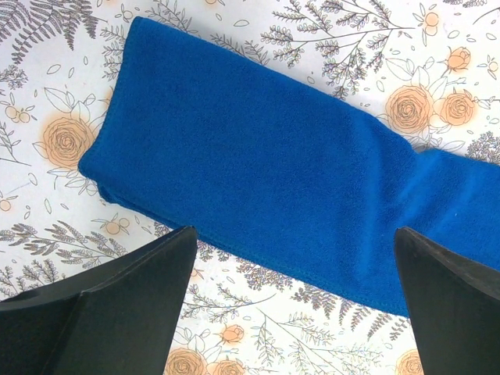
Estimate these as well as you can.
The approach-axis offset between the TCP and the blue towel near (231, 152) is 11.8 centimeters.
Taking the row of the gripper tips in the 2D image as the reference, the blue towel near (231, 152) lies above it.
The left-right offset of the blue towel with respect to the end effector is 5.4 centimeters to the left.
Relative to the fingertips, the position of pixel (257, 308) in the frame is lower.
